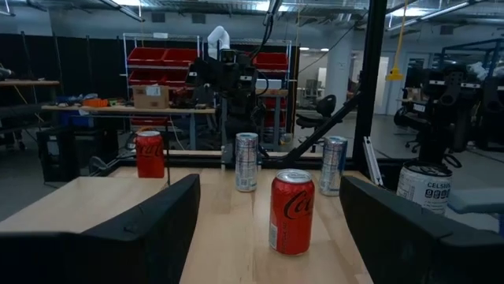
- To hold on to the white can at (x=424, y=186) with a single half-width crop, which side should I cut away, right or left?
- left
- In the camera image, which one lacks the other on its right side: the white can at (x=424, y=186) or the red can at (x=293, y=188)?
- the white can
